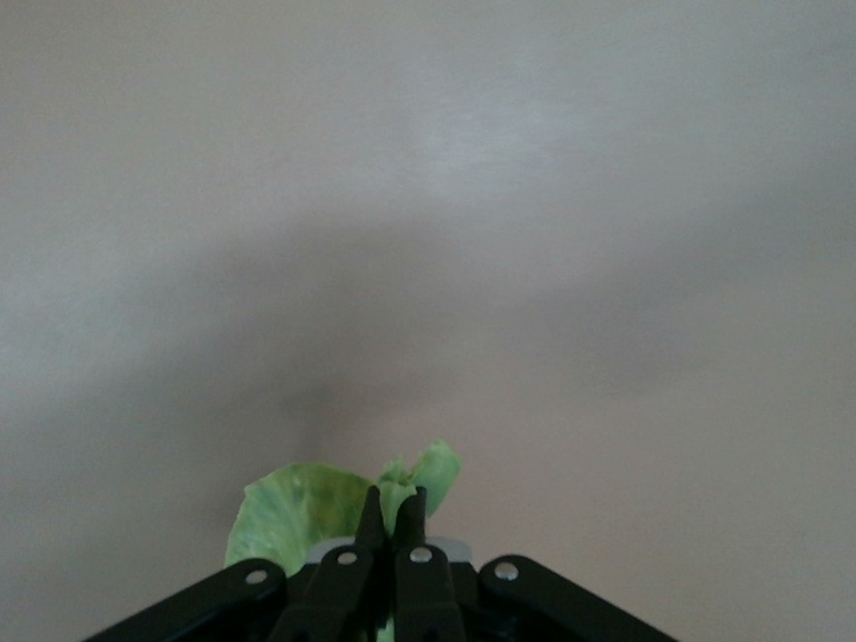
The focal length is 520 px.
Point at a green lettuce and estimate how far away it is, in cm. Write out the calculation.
Position in the image: (288, 516)
Opposite edges: (226, 547), (452, 451)
Size in pixels = sqrt((452 - 226)^2 + (547 - 451)^2) = 246 px
Physical size ≈ 8.0 cm
Depth = focal length * physical size / size in pixels = 520 * 8.0 / 246 = 16.9 cm
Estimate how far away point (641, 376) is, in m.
0.36
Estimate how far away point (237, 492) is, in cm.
36.2
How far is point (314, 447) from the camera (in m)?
0.36
